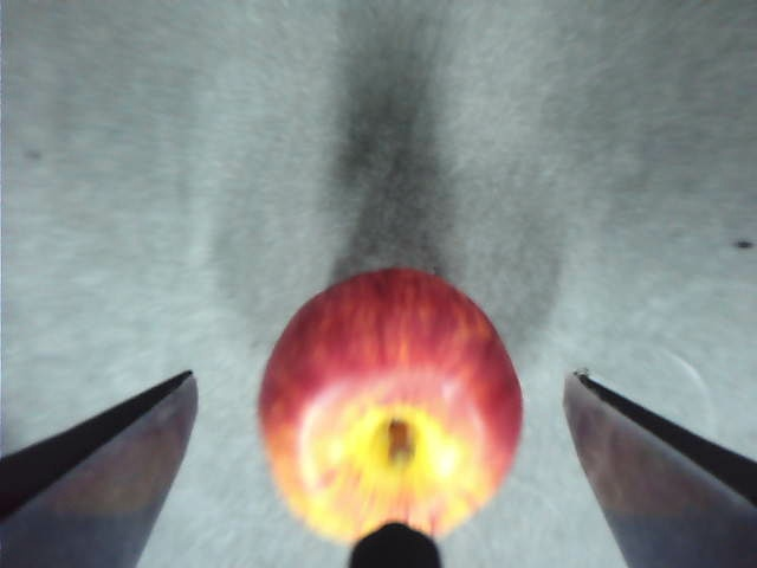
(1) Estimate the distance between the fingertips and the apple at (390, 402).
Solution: 0.5 in
